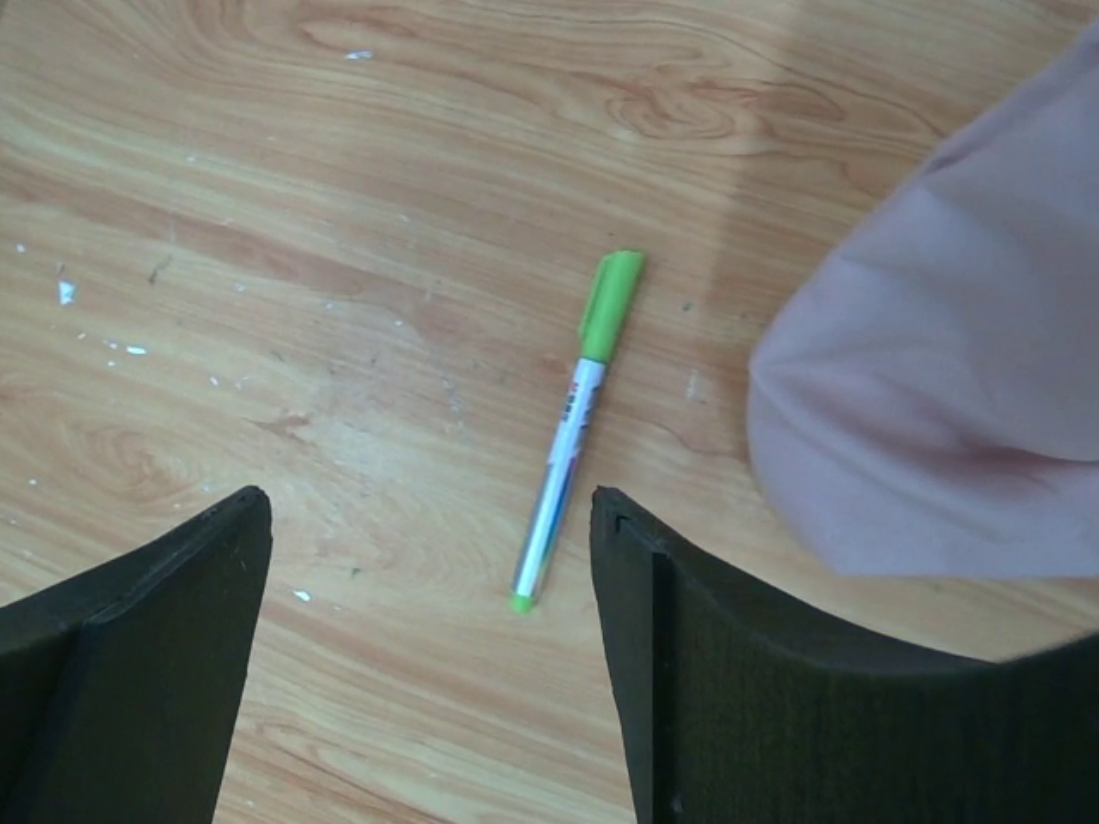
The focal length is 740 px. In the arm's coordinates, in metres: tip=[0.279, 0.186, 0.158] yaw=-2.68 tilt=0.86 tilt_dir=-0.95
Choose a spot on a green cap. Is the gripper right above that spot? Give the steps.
Green cap: pixel (619, 266)
Going straight down, the gripper lands at: (508, 450)
Offset right in the image ≈ 0.041 m
Offset up in the image ≈ 0.068 m
Image right, in the arm's axes = (cos(yaw), sin(yaw)) = (cos(-2.68), sin(-2.68)) = (-0.895, -0.445)
Image up, in the arm's axes = (-sin(yaw), cos(yaw)) = (0.445, -0.895)
Move = offset right × image right + offset up × image up = 0.041 × (-0.895, -0.445) + 0.068 × (0.445, -0.895) = (-0.006, -0.079) m
Goal = tip + move = (0.279, 0.186) + (-0.006, -0.079) = (0.273, 0.107) m
Distance to move = √((-0.006)² + (-0.079)²) = 0.079 m
Lined up (within 0.02 m)? 0.079 ≥ 0.02, so no
